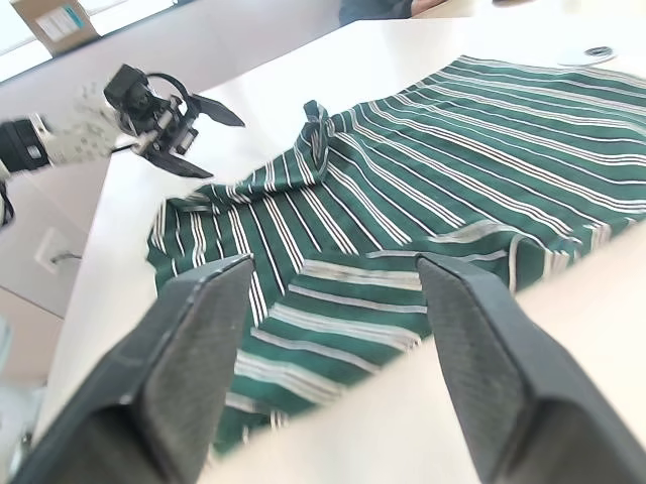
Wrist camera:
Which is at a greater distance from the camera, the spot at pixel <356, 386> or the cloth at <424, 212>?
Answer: cloth at <424, 212>
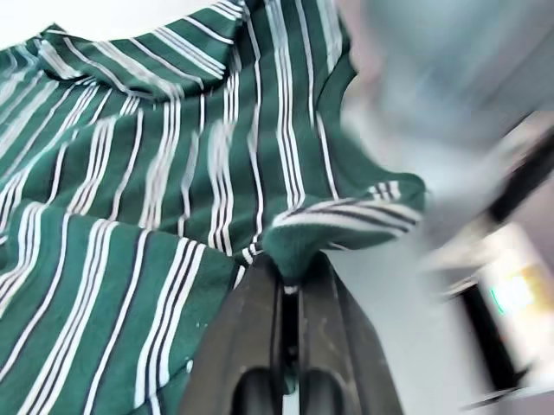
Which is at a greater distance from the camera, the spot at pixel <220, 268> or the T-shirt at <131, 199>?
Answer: T-shirt at <131, 199>
